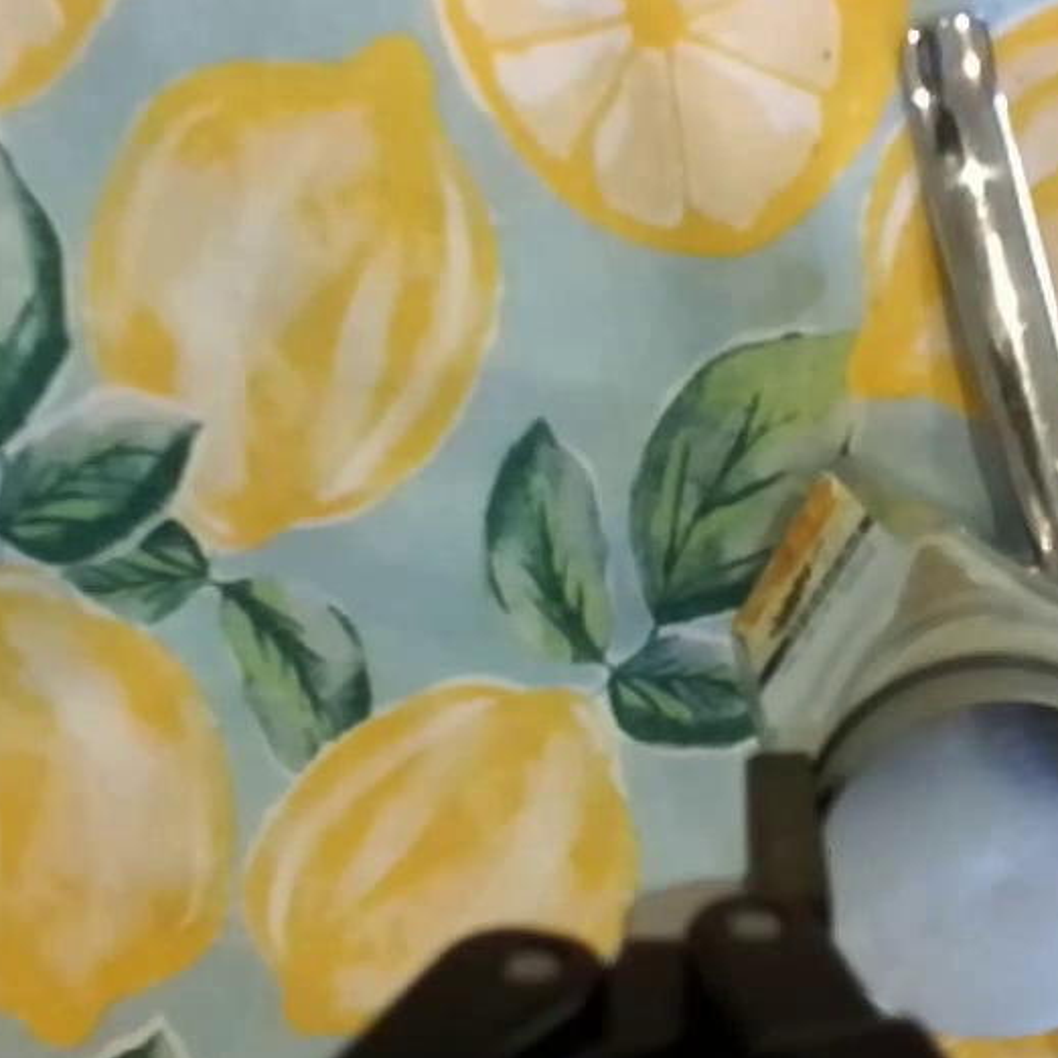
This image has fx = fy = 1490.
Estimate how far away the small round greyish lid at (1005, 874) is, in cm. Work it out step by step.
Actual span ≈ 4.0 cm
Edge pixels: (989, 703), (1021, 1034)
Span in pixels = √((1021 - 989)² + (1034 - 703)²) = 333 px
Distance = focal length · actual span / span in pixels = 1490 · 4.0 / 333 = 17.9 cm
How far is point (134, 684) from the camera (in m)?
0.27
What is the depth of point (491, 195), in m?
0.25
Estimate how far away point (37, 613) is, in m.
0.26
